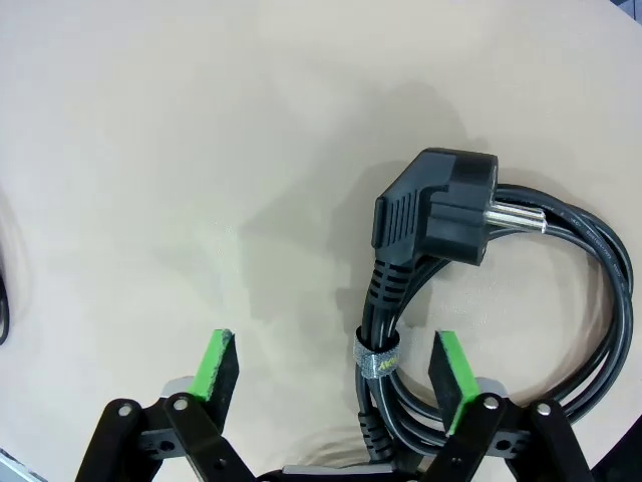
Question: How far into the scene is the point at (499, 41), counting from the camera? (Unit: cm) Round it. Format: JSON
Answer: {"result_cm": 11}

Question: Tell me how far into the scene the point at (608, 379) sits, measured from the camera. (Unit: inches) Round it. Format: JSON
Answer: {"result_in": 6}

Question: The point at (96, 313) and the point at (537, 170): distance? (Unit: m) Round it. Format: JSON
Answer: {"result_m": 0.23}

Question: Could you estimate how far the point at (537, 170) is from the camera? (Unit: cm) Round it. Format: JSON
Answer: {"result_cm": 13}

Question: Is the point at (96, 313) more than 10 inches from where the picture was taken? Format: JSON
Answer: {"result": false}

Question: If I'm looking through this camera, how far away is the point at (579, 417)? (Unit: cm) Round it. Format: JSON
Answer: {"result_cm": 15}

